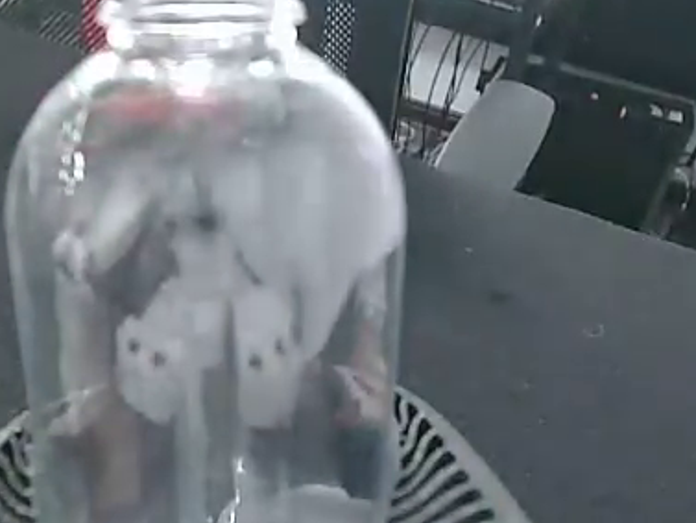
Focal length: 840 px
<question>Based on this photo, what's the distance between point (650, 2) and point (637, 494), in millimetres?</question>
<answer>1584 mm</answer>
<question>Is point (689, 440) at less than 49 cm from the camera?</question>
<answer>Yes</answer>
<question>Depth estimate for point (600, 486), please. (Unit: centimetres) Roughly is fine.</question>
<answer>28 cm</answer>
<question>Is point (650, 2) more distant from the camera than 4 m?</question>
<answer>No</answer>
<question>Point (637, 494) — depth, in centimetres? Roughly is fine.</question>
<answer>28 cm</answer>
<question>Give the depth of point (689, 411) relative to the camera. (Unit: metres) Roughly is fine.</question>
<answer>0.32 m</answer>
